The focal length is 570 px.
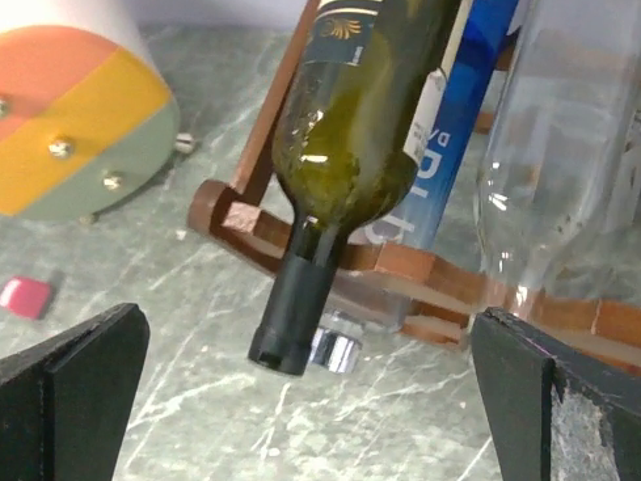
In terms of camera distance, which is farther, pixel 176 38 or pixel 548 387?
pixel 176 38

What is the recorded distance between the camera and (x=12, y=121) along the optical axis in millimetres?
515

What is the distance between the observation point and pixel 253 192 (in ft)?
1.073

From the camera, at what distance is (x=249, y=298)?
58.3cm

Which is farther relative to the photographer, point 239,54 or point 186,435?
point 239,54

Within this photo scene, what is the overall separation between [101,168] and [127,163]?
2.7 centimetres

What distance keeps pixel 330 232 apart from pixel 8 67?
361 mm

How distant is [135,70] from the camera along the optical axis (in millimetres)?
534

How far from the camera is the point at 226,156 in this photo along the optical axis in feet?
2.139

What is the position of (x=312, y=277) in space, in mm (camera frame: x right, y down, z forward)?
(-4, 18, 274)

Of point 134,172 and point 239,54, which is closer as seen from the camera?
point 134,172

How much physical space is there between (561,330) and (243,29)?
59.2 centimetres

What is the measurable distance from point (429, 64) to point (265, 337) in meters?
0.151

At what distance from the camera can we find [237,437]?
0.538 meters

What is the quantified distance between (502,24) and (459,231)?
0.202 meters

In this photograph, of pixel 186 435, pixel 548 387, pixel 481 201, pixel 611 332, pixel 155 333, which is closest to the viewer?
pixel 548 387

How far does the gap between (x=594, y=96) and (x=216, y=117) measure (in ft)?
1.666

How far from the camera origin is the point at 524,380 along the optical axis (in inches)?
4.26

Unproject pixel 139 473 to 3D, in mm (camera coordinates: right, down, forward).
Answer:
(-180, 232, 562)

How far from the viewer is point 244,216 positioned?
29.8 centimetres

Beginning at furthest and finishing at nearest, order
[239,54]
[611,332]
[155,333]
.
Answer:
[239,54] → [155,333] → [611,332]

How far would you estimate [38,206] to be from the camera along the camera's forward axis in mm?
611

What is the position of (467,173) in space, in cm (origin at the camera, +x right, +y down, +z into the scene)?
(14.1, -6.4, 54.3)
